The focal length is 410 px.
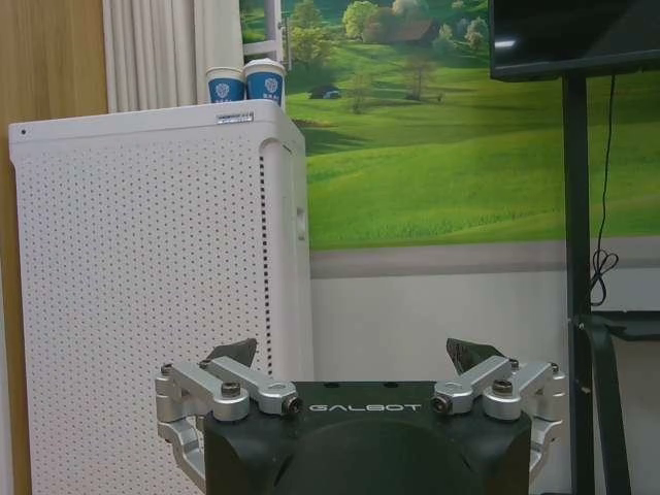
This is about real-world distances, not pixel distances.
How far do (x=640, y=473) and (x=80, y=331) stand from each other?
1.430 m

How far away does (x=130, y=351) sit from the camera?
783 mm

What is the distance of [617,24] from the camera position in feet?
2.754

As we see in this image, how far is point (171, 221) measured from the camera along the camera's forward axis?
29.84 inches

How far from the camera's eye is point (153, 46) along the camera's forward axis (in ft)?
3.663

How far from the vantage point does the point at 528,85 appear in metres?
1.092

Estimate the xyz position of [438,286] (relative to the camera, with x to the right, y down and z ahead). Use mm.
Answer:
(306, 91, 1155)

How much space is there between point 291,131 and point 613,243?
899 mm

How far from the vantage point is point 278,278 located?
0.747m

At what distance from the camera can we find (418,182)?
115.3 centimetres

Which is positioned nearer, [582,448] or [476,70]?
[582,448]

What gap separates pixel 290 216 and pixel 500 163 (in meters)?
0.646

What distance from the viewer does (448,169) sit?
1.139 m

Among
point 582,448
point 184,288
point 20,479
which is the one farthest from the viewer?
point 582,448

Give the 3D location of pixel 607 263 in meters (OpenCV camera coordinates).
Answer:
(0.745, 0.025, 1.084)

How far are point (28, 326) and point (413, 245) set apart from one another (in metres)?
0.930

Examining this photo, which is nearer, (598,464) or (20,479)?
(20,479)

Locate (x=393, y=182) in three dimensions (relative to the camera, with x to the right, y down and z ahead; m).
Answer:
(0.179, -0.207, 1.164)

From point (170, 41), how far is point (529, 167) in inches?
41.07

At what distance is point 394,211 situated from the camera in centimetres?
116.6

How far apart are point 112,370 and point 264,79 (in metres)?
0.657

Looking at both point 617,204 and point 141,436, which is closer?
point 141,436

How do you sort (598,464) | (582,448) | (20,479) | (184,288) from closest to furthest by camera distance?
1. (184,288)
2. (20,479)
3. (582,448)
4. (598,464)
